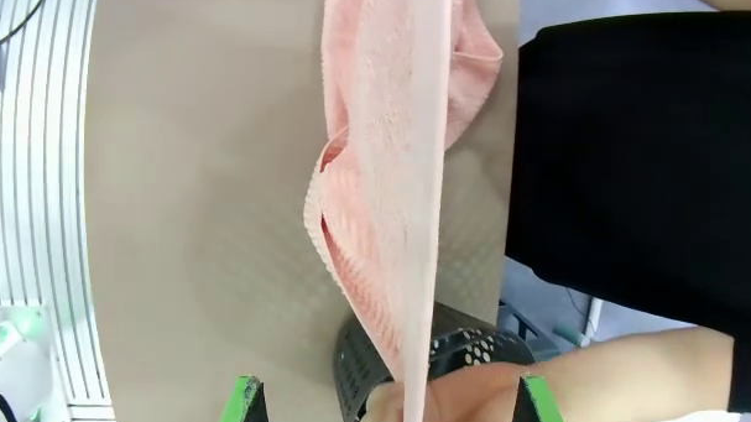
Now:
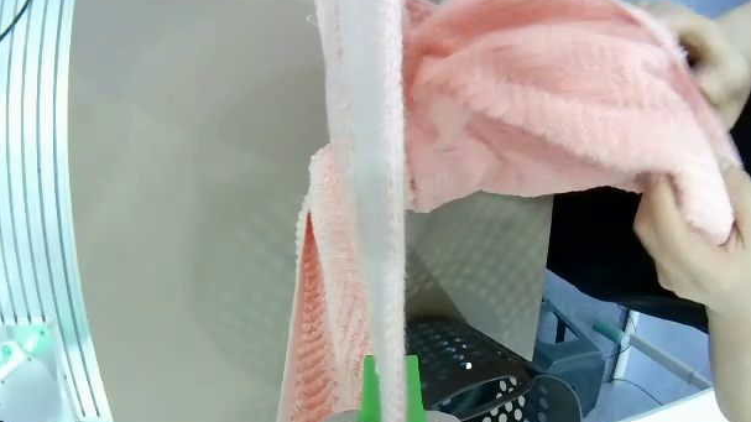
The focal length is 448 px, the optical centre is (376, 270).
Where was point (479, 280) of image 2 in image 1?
[445, 264]
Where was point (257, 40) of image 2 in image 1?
[259, 49]
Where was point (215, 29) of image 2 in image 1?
[223, 37]
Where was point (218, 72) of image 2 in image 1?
[223, 75]
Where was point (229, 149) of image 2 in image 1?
[231, 142]
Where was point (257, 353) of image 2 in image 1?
[248, 327]
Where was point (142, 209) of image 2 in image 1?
[151, 193]
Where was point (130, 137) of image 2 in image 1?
[143, 129]
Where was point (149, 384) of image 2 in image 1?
[146, 357]
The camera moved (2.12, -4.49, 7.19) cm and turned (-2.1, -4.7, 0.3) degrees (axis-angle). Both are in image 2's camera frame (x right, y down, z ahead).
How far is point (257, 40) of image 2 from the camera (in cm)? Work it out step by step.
Same point in image 1: (259, 49)
Lens distortion: too large to triangulate
Depth ≈ 42.8 cm
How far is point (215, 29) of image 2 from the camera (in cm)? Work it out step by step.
Same point in image 1: (223, 37)
Lens distortion: too large to triangulate
Depth ≈ 41.3 cm
